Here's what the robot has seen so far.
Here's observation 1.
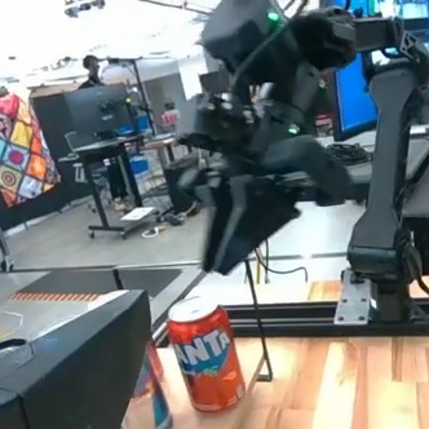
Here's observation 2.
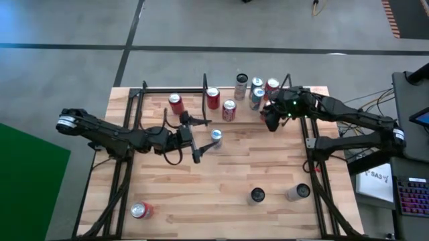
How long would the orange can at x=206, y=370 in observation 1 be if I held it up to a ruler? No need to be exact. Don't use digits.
Thirteen centimetres.
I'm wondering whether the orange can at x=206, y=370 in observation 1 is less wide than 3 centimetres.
No.
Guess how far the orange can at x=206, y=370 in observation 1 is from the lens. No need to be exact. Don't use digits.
Forty-five centimetres.
